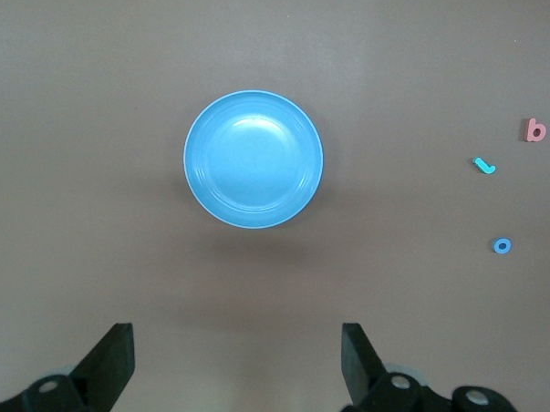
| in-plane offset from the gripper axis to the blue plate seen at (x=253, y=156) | left 0.2 centimeters; up 9.1 centimeters |
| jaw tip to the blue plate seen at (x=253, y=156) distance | 37.4 centimeters |
